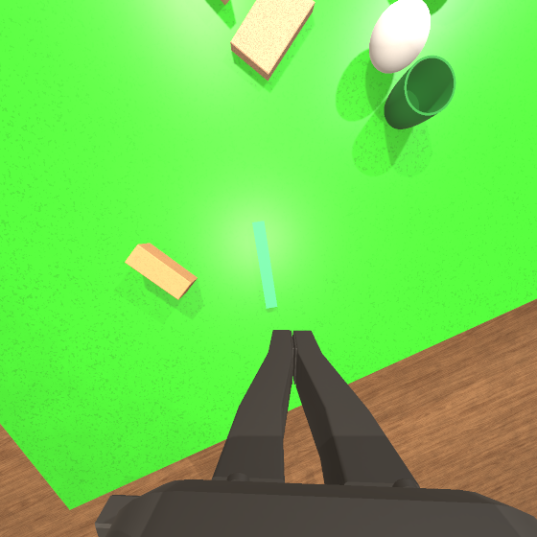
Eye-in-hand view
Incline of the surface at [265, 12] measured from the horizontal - 0 degrees
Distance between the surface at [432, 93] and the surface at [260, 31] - 20.6 centimeters
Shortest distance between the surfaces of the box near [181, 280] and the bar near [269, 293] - 8.2 centimeters
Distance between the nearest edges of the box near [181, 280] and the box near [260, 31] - 23.8 centimeters
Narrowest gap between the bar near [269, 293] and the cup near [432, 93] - 19.1 centimeters
